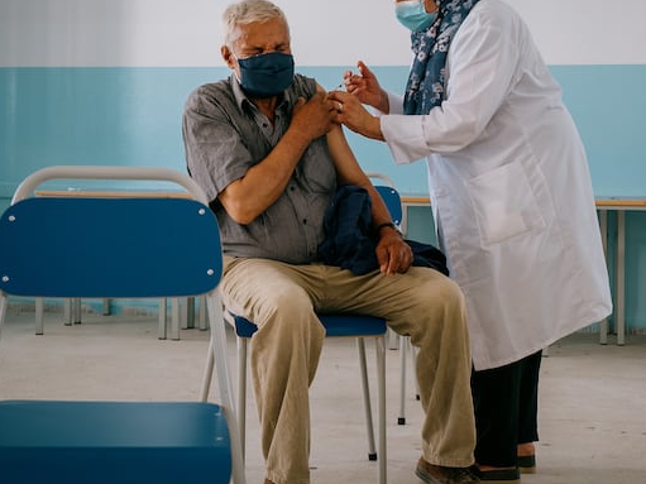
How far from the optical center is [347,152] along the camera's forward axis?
2581 millimetres

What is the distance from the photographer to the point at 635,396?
3.71 m

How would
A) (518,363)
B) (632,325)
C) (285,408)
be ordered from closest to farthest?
(285,408), (518,363), (632,325)

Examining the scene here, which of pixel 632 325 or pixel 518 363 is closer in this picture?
pixel 518 363

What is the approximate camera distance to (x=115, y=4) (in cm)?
576

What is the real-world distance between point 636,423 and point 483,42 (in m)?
1.49

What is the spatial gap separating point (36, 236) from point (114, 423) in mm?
382

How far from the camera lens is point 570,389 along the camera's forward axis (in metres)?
3.83

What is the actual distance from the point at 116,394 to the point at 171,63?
254 centimetres

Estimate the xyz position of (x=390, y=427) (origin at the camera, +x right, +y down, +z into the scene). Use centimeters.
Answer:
(21, 59, 325)

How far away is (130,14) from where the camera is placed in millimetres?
5751

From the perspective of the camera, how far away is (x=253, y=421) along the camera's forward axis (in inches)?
128

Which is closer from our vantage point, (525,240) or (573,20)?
(525,240)

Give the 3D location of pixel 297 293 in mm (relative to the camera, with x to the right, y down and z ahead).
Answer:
(-54, 111, 2191)

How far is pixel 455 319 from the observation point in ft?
7.60

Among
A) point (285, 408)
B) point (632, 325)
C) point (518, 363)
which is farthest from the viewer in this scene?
point (632, 325)

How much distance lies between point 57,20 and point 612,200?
10.8 ft

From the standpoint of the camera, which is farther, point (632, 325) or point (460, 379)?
point (632, 325)

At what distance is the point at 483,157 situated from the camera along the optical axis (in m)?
2.56

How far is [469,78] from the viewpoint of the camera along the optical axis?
8.07 ft

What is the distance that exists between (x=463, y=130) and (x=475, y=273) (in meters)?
0.37

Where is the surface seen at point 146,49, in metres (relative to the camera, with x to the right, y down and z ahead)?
(-0.99, -1.08, 5.75)

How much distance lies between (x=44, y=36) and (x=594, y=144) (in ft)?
10.3
